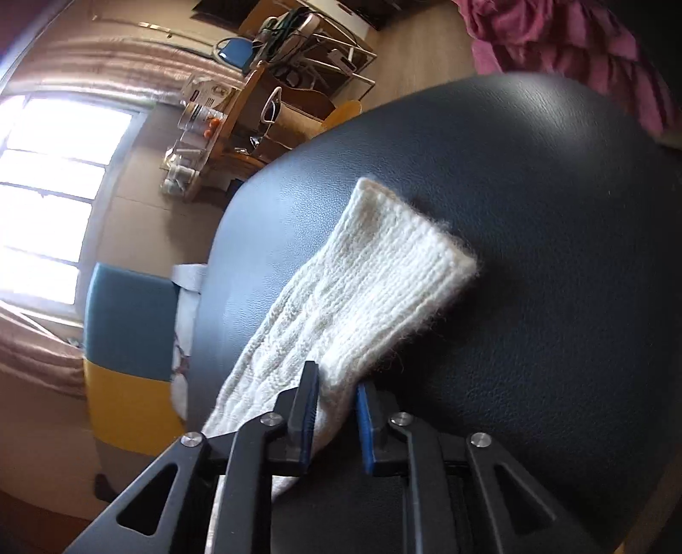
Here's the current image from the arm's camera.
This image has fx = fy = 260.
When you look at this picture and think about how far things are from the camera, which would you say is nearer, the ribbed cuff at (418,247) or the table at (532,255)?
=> the table
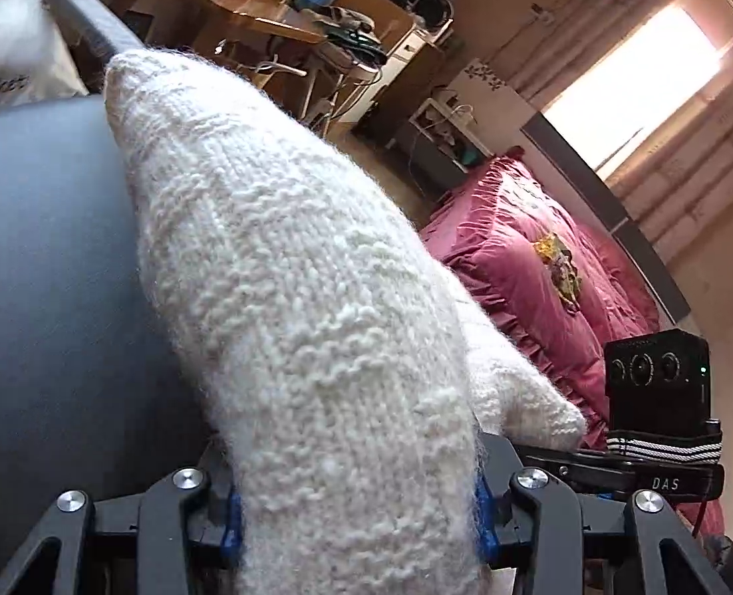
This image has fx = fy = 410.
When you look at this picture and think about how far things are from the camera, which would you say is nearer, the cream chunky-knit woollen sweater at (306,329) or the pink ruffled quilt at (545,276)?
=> the cream chunky-knit woollen sweater
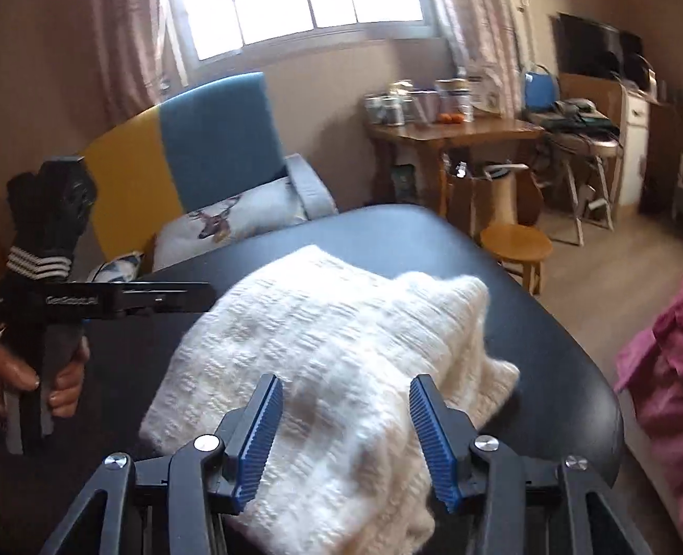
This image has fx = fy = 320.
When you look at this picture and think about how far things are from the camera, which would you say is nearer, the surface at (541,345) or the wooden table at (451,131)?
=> the surface at (541,345)
